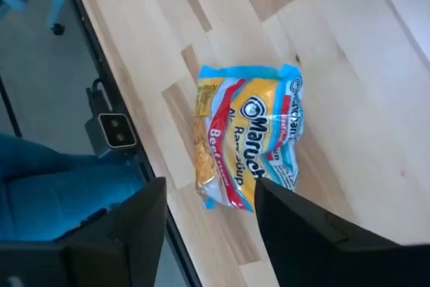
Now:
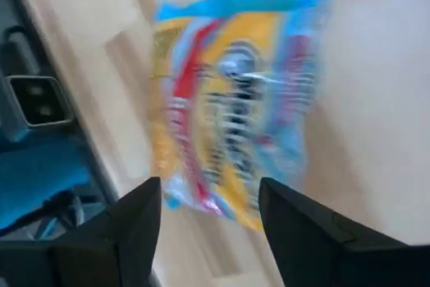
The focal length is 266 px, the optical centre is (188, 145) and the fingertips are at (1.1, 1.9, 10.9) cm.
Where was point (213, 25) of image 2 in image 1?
[237, 85]
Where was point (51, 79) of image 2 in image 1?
[122, 115]
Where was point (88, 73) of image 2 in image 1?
[149, 112]
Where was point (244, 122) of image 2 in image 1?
[258, 145]
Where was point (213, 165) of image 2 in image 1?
[238, 173]
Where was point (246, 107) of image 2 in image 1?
[258, 135]
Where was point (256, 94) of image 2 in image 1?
[264, 128]
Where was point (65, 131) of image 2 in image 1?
[130, 152]
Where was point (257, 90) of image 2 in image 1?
[264, 126]
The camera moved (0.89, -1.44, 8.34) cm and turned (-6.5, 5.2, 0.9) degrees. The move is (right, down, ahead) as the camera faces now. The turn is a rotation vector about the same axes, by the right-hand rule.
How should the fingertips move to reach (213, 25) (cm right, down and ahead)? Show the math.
Match in image 1: (237, 85)
Lens distortion: small
Corrected for the turn = (237, 85) rotated by (6.5, -5.2, -0.9) degrees = (212, 53)
Parallax in y = 53 − 25 = 28 px
Pixels from centre = 53 − 145 = -92 px
Depth = (focal length × move down − pixels from centre × move ahead) / parallax = (266 × (-1.44) − (-92) × 8.34) / 28 = (-383.04 − (-767.28)) / 28 = 384.24 / 28 = 13.7 cm
Right of the camera = (x − centre x) × depth / focal length = (213 − 188) × 13.7 / 266 = 1.3 cm
Down from the camera = (y − centre y) × depth / focal length = (25 − 145) × 13.7 / 266 = -6.2 cm
From the fingertips = (right, down, depth) − fingertips = (1.3, -6.2, 13.7) − (1.1, 1.9, 10.9) = (0.2, -8.1, 2.8) cm
Between the fingers? no
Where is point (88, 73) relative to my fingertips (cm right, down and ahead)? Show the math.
Match in image 1: (149, 112)
Lens distortion: small
Corrected for the turn = (149, 112) rotated by (6.5, -5.2, -0.9) degrees = (122, 81)
Parallax in x = 122 − 88 = 34 px
Pixels from centre = 122 − 188 = -66 px
Depth = (focal length × move right − pixels from centre × move ahead) / parallax = (266 × 0.89 − (-66) × 8.34) / 34 = (236.74 − (-550.44)) / 34 = 787.18 / 34 = 23.2 cm
Right of the camera = (x − centre x) × depth / focal length = (88 − 188) × 23.2 / 266 = -8.7 cm
Down from the camera = (y − centre y) × depth / focal length = (73 − 145) × 23.2 / 266 = -6.3 cm
From the fingertips = (right, down, depth) − fingertips = (-8.7, -6.3, 23.2) − (1.1, 1.9, 10.9) = (-9.8, -8.2, 12.3) cm
Between the fingers? no
